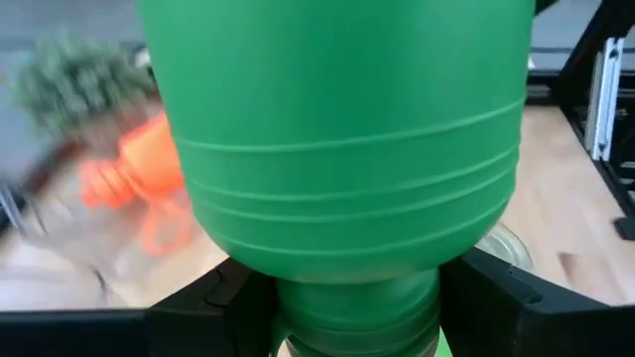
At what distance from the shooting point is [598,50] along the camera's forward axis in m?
0.406

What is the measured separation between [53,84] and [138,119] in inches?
3.66

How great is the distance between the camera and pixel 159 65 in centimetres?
6.1

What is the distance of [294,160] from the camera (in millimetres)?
54

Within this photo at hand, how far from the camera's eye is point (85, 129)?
394 mm

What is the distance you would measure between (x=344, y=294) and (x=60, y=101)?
447 millimetres

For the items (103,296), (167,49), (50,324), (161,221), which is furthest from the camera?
(161,221)

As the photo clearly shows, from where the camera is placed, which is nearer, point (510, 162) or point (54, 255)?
point (510, 162)

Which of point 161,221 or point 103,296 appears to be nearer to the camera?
point 103,296

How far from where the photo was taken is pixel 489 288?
0.217ft

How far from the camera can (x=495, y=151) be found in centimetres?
6.0

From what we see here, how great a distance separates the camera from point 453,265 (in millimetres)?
80

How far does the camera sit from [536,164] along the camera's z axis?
1.338 ft

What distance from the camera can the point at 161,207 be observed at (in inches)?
15.18

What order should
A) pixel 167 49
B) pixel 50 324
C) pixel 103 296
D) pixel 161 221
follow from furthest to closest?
1. pixel 161 221
2. pixel 103 296
3. pixel 167 49
4. pixel 50 324

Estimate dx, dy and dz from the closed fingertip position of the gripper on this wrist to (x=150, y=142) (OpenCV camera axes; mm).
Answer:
(-206, -65, 259)

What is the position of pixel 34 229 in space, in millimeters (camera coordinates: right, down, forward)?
(-342, 57, 380)

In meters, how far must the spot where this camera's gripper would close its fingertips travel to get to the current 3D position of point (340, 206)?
0.056

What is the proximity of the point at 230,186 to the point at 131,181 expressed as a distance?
0.352m

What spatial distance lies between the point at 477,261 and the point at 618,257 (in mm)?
369

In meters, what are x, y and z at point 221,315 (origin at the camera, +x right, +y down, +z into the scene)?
(-0.017, 0.023, 0.055)

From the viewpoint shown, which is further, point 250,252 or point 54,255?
point 54,255

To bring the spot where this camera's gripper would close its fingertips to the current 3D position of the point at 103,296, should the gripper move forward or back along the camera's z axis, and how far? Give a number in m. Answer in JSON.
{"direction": "forward", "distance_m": 0.215}

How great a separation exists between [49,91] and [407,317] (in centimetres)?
46.4

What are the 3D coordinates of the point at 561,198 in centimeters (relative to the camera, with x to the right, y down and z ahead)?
(28.3, 2.0, 37.3)

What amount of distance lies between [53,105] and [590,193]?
0.641 meters

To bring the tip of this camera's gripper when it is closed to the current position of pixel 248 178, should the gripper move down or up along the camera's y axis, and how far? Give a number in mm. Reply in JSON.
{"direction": "up", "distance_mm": 20}
